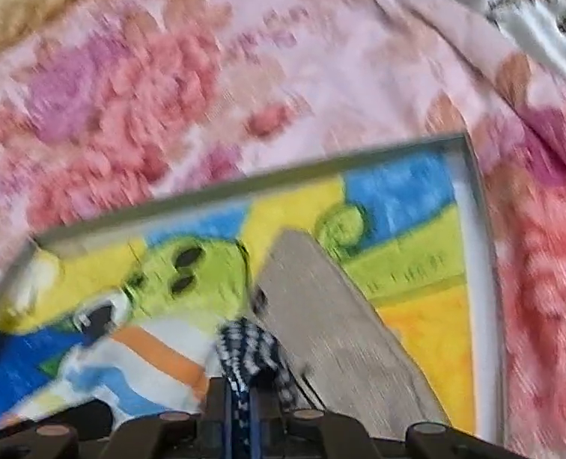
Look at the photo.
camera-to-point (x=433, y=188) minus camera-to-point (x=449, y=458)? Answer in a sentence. Measured from the camera, point (x=433, y=188) sits behind point (x=449, y=458) by 23.1 cm.
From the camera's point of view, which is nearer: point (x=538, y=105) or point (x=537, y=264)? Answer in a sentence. Comparing how far point (x=538, y=105) and point (x=537, y=264) are from the camera, the nearer is point (x=537, y=264).
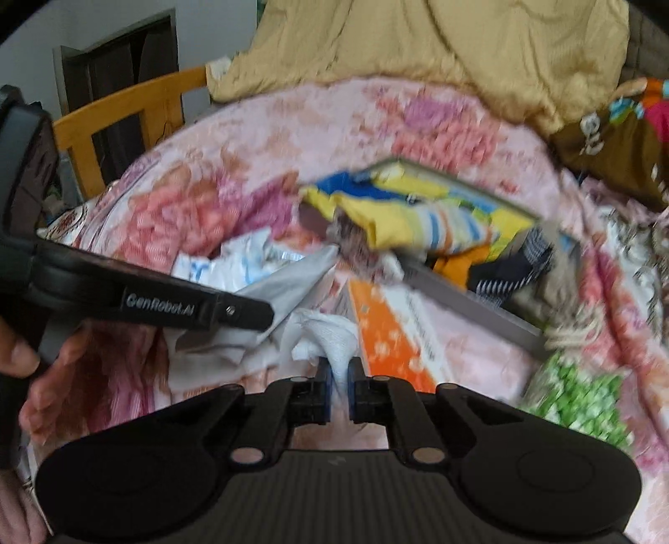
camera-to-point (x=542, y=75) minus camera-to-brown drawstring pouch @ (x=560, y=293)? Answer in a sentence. Measured from the camera, point (x=542, y=75) sits behind the brown drawstring pouch @ (x=560, y=293) by 33.4 cm.
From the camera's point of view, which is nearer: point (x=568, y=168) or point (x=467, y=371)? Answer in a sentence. Comparing how far point (x=568, y=168) and point (x=467, y=371) are from the camera, the nearer is point (x=467, y=371).
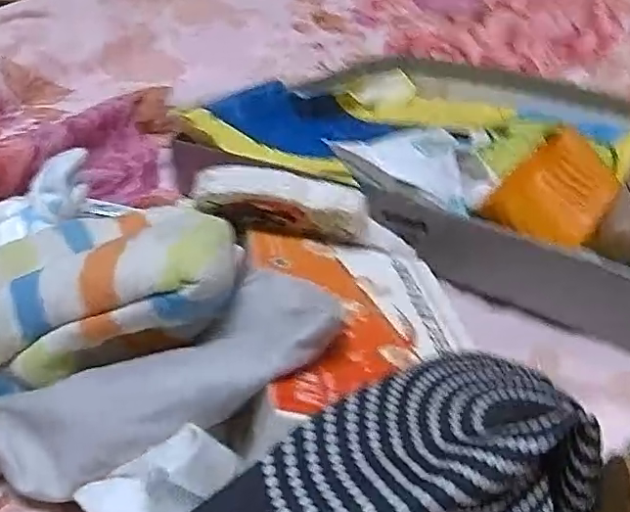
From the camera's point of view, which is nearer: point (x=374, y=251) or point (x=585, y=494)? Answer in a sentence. Comparing how far point (x=374, y=251) and point (x=585, y=494) are from the camera, the nearer is point (x=585, y=494).
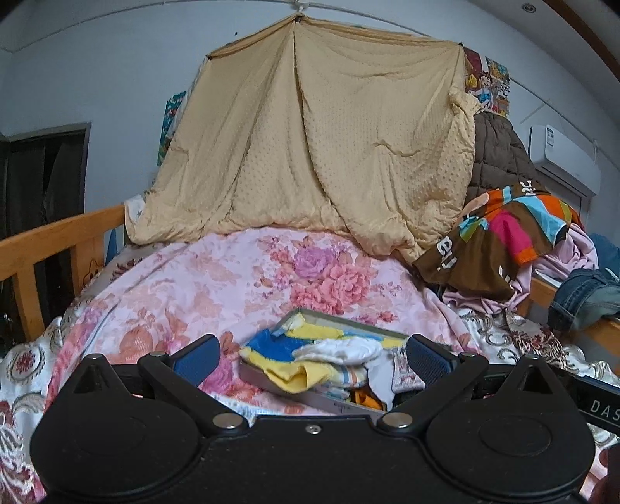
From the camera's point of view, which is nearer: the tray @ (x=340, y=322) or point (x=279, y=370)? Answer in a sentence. Comparing how far the tray @ (x=340, y=322) and point (x=279, y=370) are from the camera, the nearer is point (x=279, y=370).
